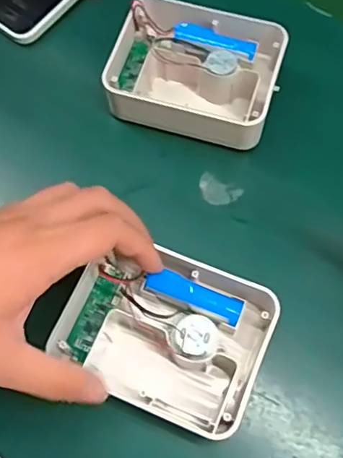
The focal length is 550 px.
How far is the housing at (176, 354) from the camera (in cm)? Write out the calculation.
Edge pixels: (68, 300), (258, 372)
Actual span ≈ 13.4 cm
Span in the image = √((258 - 68)² + (372 - 300)²) = 203 px
Distance = focal length · actual span / span in the image = 550 · 13.4 / 203 = 36.3 cm
